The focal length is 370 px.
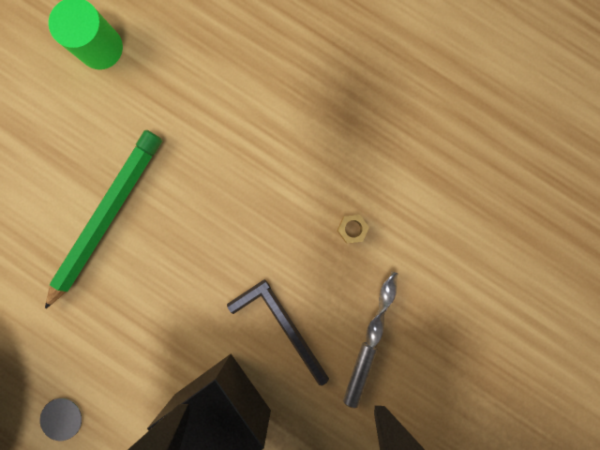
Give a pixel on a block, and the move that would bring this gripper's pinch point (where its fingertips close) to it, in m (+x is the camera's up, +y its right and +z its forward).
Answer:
[221, 411], offset (-0.005, -0.024, 0.008)

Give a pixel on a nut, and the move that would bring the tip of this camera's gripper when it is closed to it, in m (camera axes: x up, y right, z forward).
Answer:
[362, 225], offset (0.068, 0.036, 0.037)

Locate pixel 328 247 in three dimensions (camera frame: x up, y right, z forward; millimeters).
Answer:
(-11, 14, 183)

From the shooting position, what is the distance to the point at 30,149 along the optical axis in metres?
0.18

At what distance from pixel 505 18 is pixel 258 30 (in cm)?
12.4

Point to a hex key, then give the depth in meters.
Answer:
[283,322], 0.176 meters

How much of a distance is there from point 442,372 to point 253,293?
9.9cm

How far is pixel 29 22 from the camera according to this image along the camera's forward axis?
0.615ft

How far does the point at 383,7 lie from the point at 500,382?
0.633 ft

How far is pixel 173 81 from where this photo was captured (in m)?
0.19

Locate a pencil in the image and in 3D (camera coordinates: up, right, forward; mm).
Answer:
(103, 216), at (4, -92, 175)

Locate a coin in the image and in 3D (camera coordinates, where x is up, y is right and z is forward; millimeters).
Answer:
(61, 418), at (-93, -115, 178)

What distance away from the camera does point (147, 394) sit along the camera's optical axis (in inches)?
7.11

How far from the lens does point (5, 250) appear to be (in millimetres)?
184

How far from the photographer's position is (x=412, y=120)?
185mm

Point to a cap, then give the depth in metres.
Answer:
(85, 34), 0.165 metres

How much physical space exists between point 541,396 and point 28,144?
280mm

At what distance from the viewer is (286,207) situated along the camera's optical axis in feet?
0.60

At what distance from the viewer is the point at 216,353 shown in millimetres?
181

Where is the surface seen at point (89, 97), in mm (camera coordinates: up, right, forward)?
(64, -105, 186)
